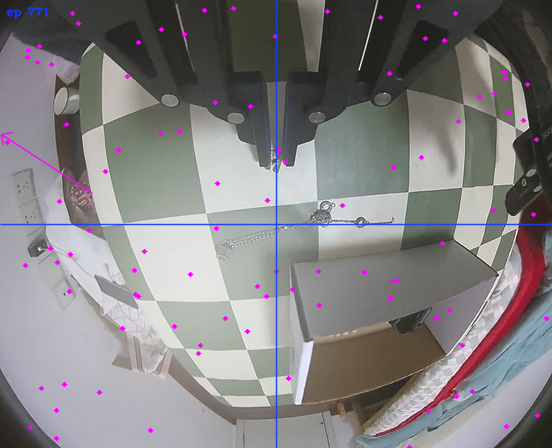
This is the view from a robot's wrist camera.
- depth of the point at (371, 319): 9.9 cm
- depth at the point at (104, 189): 12.9 cm
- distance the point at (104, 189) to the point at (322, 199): 17.1 cm
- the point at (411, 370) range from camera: 14.4 cm
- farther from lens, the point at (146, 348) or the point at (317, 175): the point at (146, 348)
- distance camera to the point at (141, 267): 15.5 cm
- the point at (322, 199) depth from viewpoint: 14.4 cm
